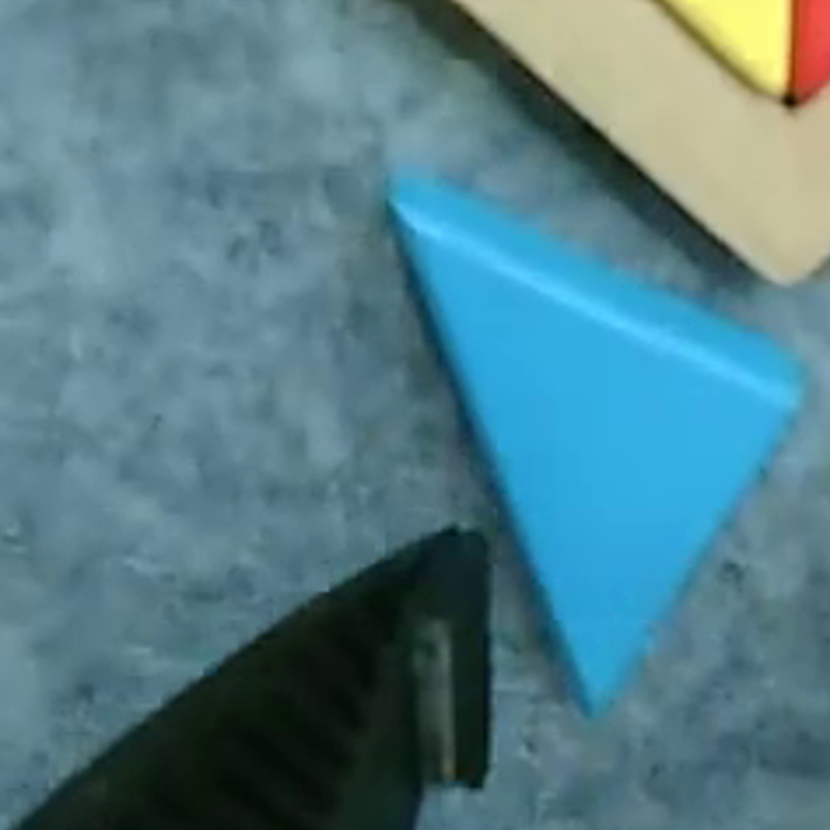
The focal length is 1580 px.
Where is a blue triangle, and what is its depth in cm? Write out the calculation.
Pixel: (607, 407)
Edge pixels: (478, 447), (761, 334)
Size in pixels = √((761 - 478)² + (447 - 334)²) = 305 px
Physical size ≈ 2.3 cm
Depth = focal length · physical size / size in pixels = 1580 · 2.3 / 305 = 11.9 cm
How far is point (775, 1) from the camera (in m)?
0.104
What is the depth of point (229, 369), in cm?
12.7
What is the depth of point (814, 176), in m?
0.110
